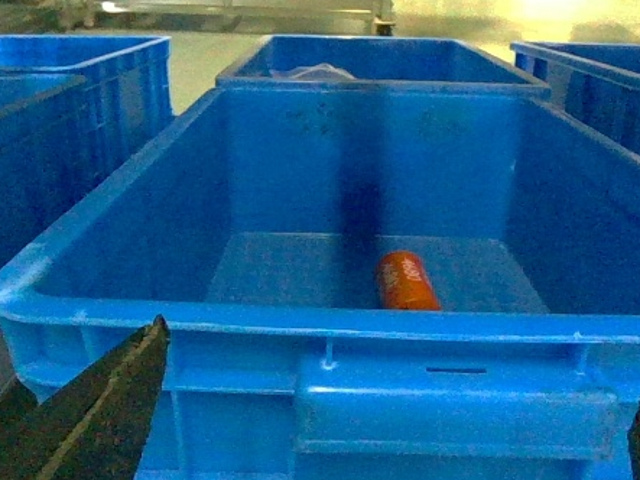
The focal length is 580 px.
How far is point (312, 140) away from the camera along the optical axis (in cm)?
58.8

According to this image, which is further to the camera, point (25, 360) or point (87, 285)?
point (87, 285)

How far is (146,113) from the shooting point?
0.913 metres

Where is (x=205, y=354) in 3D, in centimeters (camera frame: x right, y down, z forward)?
(-3.8, 3.8, 19.4)

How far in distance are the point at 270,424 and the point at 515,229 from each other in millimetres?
446

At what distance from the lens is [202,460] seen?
0.217m

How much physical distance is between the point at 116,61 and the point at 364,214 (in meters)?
0.408

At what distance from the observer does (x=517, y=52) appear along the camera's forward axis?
97.5cm

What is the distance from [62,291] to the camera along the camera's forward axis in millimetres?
232

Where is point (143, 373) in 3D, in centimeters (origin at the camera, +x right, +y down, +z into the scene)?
(-2.8, 2.1, 9.5)

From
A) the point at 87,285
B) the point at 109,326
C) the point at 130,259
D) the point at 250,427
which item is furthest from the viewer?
the point at 130,259

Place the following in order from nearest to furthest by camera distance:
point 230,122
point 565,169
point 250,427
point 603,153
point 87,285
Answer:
point 250,427, point 87,285, point 603,153, point 565,169, point 230,122

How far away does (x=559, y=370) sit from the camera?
0.192m

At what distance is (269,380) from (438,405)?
2.20 inches

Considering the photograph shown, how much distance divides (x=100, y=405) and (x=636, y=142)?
685 mm

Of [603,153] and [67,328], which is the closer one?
[67,328]

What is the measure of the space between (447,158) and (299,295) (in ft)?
0.693

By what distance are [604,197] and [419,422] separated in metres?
0.288

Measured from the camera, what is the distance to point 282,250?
1.959ft

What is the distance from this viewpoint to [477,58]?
851mm

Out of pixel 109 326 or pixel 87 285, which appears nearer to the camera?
pixel 109 326

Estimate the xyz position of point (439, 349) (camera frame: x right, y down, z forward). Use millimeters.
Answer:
(39, 36, 190)

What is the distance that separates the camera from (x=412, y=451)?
19.1 cm
